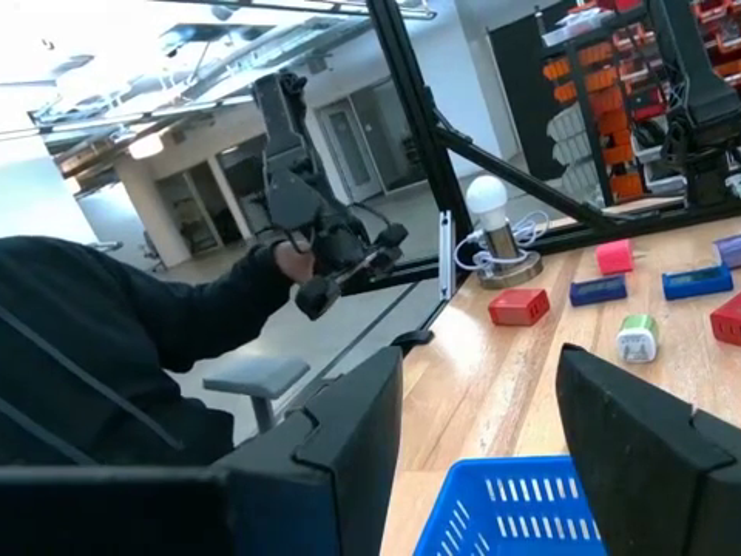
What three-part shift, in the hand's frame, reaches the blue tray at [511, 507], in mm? The move is 36 mm to the right, 167 mm down and 128 mm forward.
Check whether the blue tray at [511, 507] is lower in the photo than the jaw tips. Yes.
